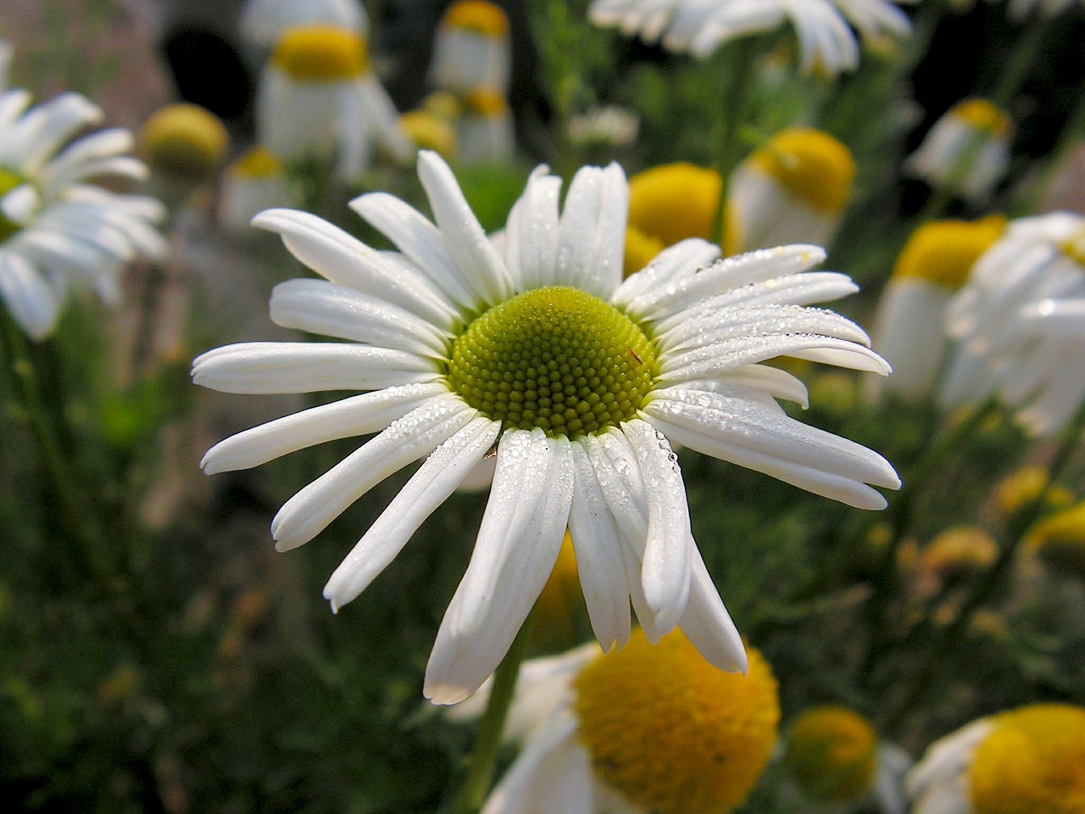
- Under 6 centimeters from the camera, the white daisy flower at [541, 402]? Return a boolean.
= false
- what is distance of the white petal at [502, 571] to the camera
Report lengths in centimetres. Just the number.
= 6.5
- I'm wondering how far the white daisy flower at [541, 402] is from the daisy petal at [411, 509]. Report lengths in centimetres. Just the number.
= 1.2
- Would you say the daisy petal at [411, 509] sits under 3 centimeters away from the camera? Return a boolean.
= false
- Does the gap between the lens and the spot at [464, 258] exceed 10 centimeters? Return a boolean.
= false
- From the camera, how far is the yellow disc floret at [554, 364] in centimetres? Just the number.
= 7.5
- What's the depth to the spot at [695, 422] in centimetres? Just the number.
= 7.0
